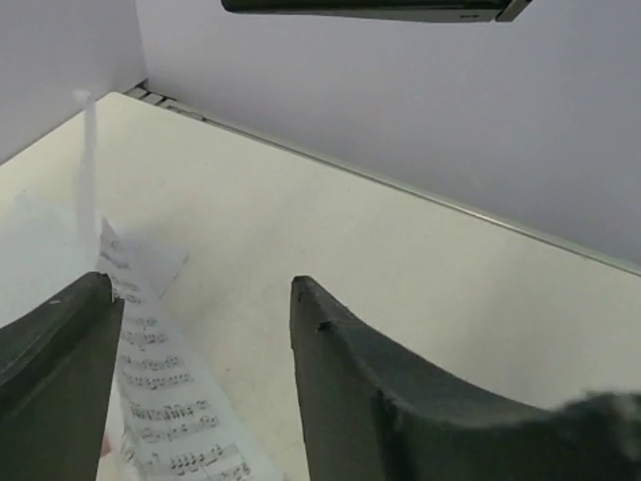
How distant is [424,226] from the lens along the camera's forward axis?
23.24 inches

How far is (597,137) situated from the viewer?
0.562m

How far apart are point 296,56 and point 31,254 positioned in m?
0.356

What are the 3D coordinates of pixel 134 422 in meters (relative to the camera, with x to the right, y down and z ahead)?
(-0.136, 0.133, 0.415)

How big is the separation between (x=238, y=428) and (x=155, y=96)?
50.5 centimetres

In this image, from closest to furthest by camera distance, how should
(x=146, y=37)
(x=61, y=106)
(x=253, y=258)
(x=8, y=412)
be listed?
(x=8, y=412), (x=253, y=258), (x=61, y=106), (x=146, y=37)

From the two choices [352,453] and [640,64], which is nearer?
[352,453]

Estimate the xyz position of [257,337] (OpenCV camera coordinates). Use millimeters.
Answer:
(-54, 80, 485)

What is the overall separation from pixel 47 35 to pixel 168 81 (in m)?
0.186

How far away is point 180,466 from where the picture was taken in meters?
0.399

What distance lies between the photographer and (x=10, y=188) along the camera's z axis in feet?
1.954

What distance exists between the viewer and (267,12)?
0.549 feet

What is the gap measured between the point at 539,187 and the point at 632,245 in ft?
0.322

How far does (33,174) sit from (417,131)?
42.6cm

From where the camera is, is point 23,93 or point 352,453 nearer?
point 352,453

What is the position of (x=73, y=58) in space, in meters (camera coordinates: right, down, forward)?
(-0.299, -0.221, 0.663)

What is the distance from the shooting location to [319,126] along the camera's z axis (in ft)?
2.290

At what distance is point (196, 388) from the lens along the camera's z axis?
44.2cm

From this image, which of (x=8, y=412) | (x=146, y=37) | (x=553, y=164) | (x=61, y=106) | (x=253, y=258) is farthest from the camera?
(x=146, y=37)

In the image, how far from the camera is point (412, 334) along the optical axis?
498 millimetres

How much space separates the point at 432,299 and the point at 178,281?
0.223 metres

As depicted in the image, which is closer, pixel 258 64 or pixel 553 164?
pixel 553 164

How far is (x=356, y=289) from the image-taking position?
52.9cm
